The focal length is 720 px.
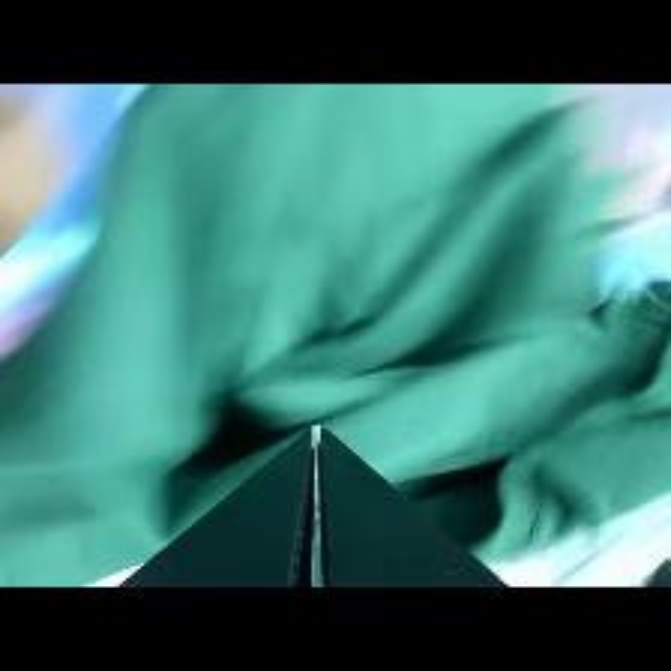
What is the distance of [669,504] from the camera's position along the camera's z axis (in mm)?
848
